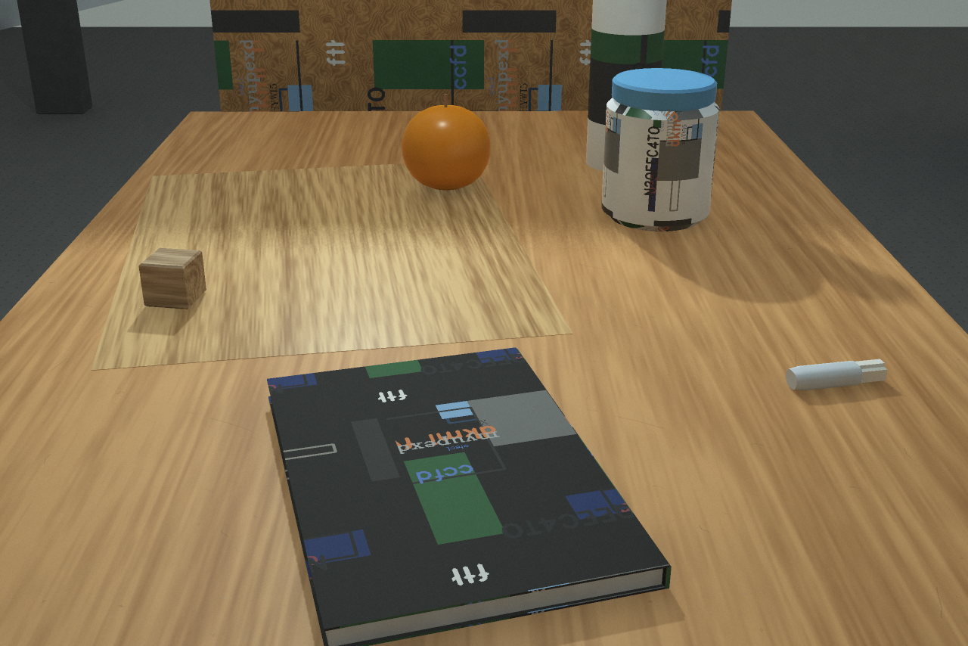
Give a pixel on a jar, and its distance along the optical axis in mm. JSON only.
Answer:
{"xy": [659, 148], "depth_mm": 768}

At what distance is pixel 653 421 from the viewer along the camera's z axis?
1.809 ft

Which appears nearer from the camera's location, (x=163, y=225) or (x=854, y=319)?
(x=854, y=319)

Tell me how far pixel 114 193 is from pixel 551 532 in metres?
2.71

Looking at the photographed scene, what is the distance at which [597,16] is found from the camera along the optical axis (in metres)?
0.89

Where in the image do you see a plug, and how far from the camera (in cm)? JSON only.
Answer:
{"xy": [836, 374], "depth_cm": 57.8}

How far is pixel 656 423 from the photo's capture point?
550mm

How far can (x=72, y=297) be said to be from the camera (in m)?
0.69

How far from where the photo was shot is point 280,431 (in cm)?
51.9

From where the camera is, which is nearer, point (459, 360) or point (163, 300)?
point (459, 360)

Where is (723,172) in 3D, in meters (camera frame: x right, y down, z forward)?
(0.204, -0.128, 0.932)

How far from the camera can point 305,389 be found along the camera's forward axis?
1.828 feet

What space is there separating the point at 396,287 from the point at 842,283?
0.29 m

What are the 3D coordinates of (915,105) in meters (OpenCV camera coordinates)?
(1.505, -0.759, 3.820)

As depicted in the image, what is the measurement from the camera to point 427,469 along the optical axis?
490 mm

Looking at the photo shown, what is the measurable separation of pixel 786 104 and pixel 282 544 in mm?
3656

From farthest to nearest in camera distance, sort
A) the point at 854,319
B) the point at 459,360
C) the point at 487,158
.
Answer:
1. the point at 487,158
2. the point at 854,319
3. the point at 459,360

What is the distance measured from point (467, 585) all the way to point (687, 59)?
0.99 meters

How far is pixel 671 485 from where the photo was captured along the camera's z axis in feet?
1.64
